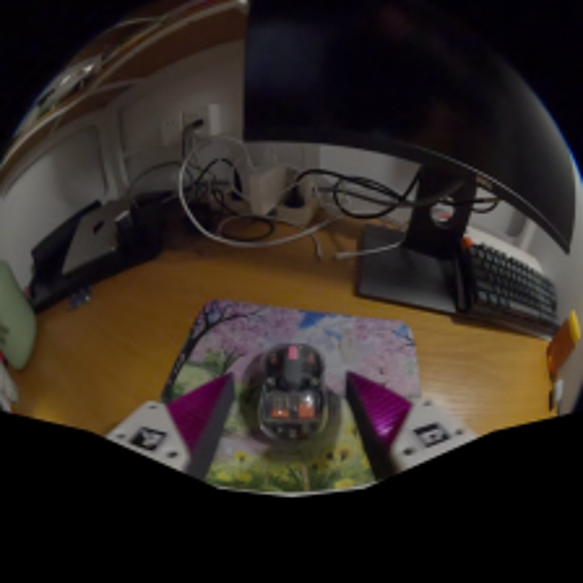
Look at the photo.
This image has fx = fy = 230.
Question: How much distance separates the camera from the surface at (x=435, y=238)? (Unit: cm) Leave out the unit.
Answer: 31.9

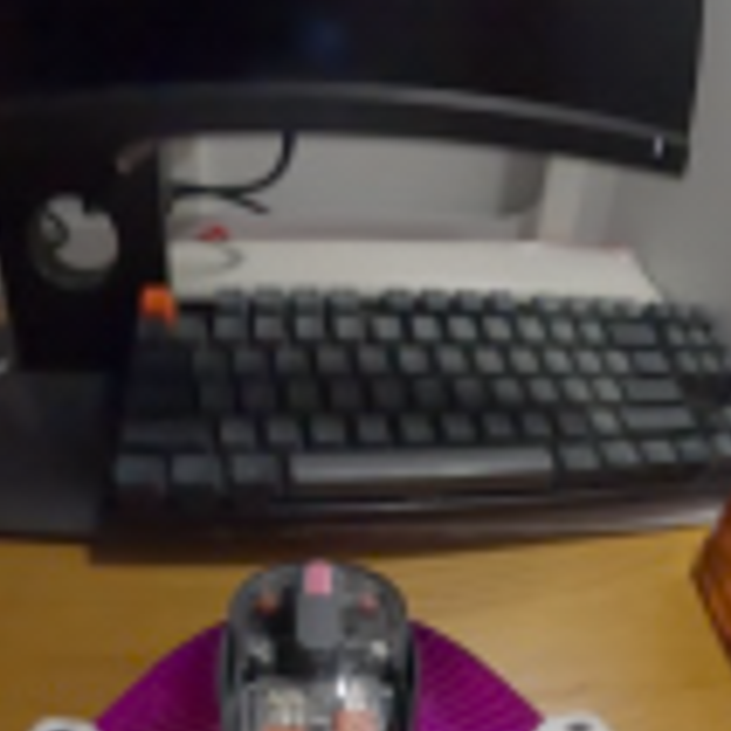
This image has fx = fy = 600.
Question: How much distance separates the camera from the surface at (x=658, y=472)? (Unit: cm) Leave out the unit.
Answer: 27.9

